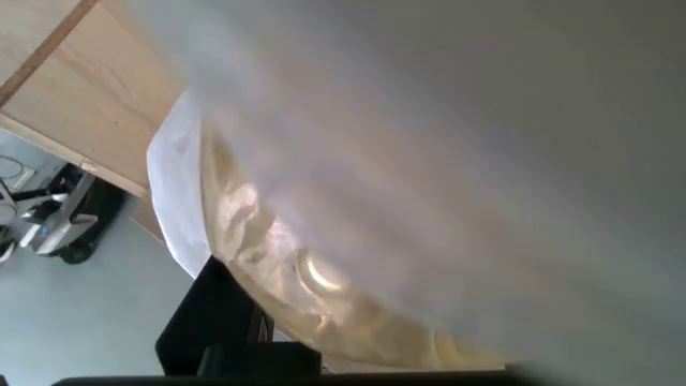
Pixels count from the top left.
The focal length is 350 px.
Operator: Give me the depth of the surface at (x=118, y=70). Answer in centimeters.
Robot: approx. 61.8cm
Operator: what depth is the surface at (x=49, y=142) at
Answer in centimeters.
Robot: approx. 58.3cm
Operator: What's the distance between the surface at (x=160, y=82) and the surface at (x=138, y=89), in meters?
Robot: approx. 0.041m
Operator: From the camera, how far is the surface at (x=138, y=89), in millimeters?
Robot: approx. 650mm
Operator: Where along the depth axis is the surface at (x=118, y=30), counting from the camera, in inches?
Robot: approx. 23.6in
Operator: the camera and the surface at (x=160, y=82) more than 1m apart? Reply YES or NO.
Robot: NO
